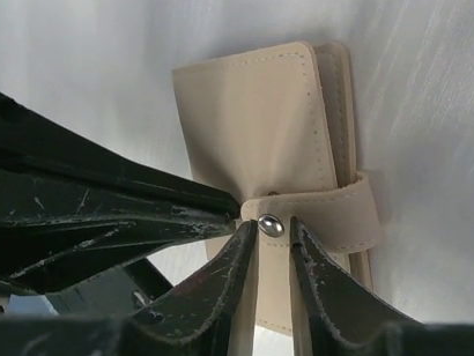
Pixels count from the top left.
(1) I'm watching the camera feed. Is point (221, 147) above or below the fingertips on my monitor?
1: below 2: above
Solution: 2
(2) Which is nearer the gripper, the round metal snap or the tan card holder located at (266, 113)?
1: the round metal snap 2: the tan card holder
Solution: 1
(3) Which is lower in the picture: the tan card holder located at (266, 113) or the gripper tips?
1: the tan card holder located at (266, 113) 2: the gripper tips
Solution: 2
